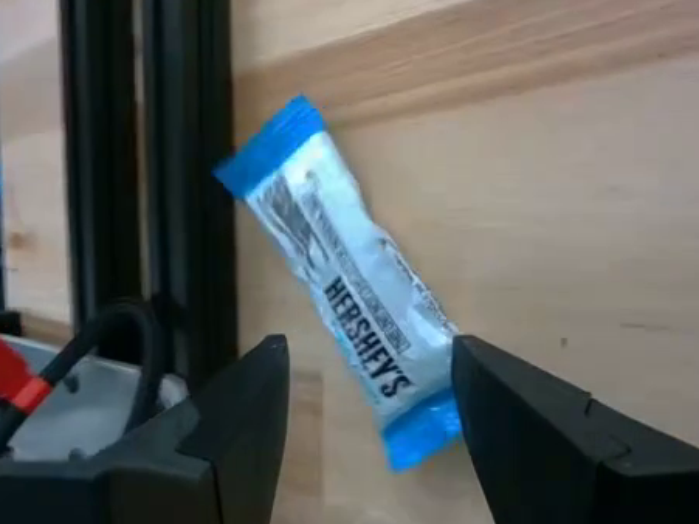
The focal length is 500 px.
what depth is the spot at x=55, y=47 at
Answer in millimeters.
Roughly 218 mm from the viewpoint.

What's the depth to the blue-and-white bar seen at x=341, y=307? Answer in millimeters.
I'd estimate 134 mm.

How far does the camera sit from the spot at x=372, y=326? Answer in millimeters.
About 128 mm.

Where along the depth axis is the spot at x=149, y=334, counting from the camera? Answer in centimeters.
The spot at x=149, y=334 sits about 15.9 cm away.

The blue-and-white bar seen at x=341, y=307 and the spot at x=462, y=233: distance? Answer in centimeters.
Best guess: 3.7 cm.

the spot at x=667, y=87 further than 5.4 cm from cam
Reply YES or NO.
YES.

